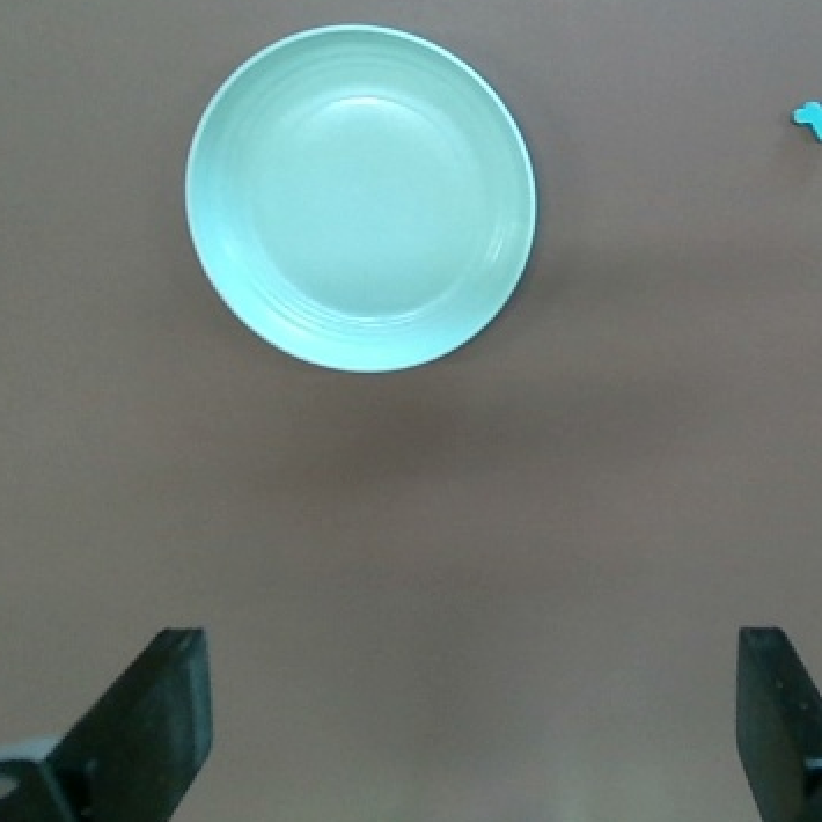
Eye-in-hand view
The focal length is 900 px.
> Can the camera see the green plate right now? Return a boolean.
True
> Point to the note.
Can't see any note.
